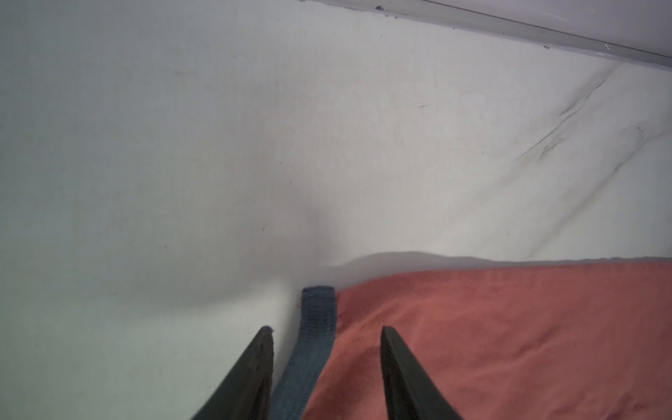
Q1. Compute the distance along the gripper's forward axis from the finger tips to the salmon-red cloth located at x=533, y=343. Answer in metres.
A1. 0.040

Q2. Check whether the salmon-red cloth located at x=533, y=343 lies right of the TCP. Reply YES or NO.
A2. YES

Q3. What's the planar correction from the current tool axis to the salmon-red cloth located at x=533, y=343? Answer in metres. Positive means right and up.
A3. [0.136, -0.059]

